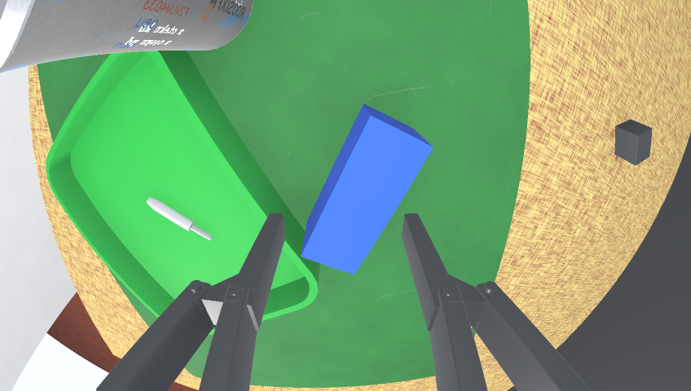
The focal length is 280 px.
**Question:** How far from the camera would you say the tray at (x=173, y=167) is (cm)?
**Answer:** 16.4cm.

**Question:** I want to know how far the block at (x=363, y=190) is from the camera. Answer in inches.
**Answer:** 5.3in.

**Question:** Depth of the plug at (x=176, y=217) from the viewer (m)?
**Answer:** 0.175m.

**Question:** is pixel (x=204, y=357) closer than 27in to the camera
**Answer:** Yes.

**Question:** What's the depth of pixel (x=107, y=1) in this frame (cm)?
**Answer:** 3.6cm.

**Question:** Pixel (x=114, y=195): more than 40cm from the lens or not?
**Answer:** No.

